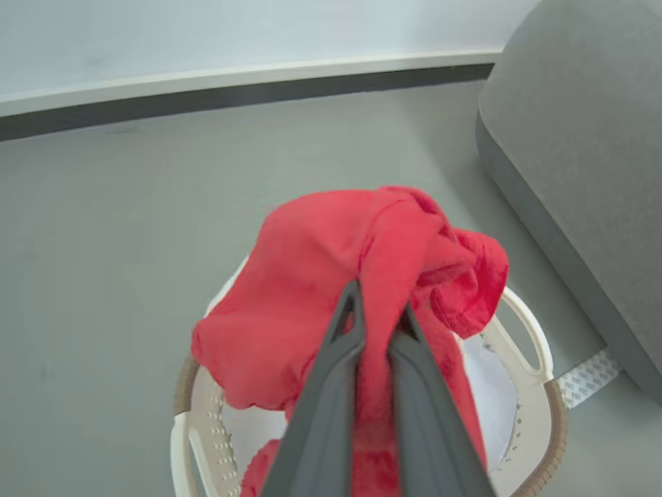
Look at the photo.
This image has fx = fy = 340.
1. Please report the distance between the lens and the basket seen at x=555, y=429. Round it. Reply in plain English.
The distance between the lens and the basket seen at x=555, y=429 is 10 inches.
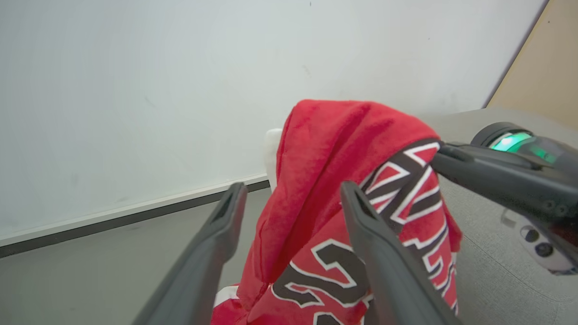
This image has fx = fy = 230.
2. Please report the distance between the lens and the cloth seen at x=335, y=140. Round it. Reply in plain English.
The distance between the lens and the cloth seen at x=335, y=140 is 5 inches.
